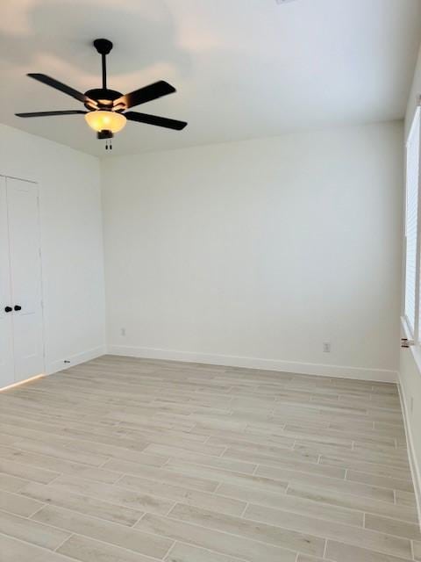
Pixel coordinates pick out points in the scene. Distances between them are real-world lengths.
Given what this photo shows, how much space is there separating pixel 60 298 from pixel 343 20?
4.27 metres

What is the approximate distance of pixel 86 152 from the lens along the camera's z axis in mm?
5441

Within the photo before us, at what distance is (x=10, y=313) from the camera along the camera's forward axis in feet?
14.4

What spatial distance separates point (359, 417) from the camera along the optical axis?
136 inches

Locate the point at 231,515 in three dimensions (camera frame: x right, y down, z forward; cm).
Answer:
(12, 129, 217)

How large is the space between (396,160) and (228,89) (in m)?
2.12

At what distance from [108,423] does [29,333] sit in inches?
72.8

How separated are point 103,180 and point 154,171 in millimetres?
859

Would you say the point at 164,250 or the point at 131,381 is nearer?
the point at 131,381

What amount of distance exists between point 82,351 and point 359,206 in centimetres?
407

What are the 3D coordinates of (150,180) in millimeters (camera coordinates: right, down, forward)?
(-844, -1411, 5508)

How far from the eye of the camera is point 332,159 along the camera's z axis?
179 inches

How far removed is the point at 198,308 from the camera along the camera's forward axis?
533 centimetres

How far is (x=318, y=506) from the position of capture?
223 cm

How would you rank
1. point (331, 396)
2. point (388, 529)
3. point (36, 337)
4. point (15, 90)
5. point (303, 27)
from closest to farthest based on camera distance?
1. point (388, 529)
2. point (303, 27)
3. point (15, 90)
4. point (331, 396)
5. point (36, 337)

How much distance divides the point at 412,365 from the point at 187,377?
2650 millimetres

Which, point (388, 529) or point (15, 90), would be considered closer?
point (388, 529)

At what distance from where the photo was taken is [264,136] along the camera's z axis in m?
4.78

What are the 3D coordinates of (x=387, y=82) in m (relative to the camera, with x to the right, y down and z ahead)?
(1.49, -1.67, 3.31)

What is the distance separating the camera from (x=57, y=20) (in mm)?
2375

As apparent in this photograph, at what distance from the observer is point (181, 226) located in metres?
5.36

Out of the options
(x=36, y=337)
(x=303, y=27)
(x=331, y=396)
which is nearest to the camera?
(x=303, y=27)

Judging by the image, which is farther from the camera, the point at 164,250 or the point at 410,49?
the point at 164,250
